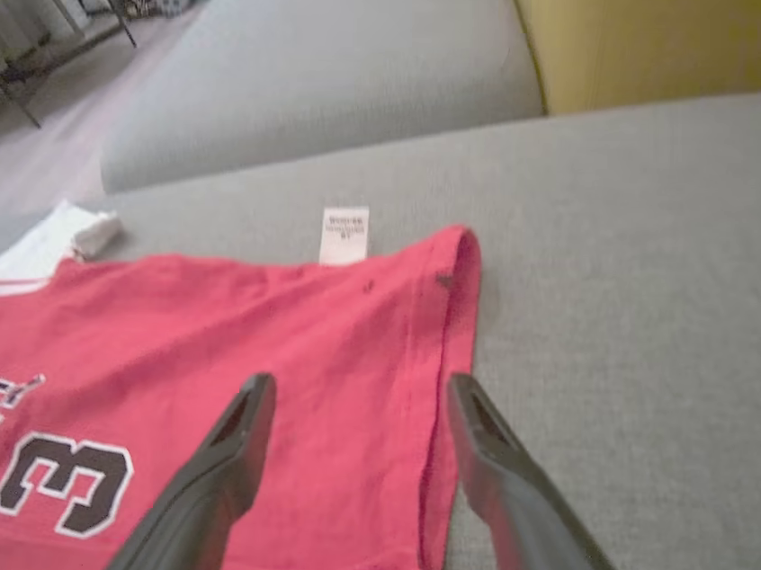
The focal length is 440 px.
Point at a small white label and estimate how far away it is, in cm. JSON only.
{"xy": [346, 235], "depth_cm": 24.6}
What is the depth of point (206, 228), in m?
0.321
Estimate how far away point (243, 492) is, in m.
0.087
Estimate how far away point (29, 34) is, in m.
2.533
